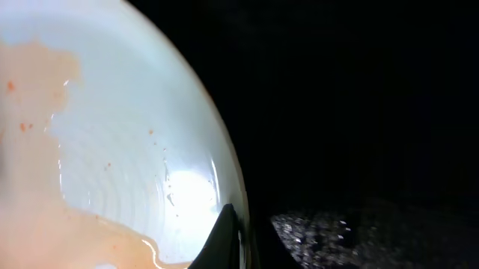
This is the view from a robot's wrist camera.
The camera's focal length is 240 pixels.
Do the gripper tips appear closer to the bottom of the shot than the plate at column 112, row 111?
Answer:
yes
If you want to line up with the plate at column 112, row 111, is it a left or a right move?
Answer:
left
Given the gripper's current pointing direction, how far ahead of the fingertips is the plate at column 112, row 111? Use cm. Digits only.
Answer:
2.1
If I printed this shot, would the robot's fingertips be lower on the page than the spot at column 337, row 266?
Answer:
no
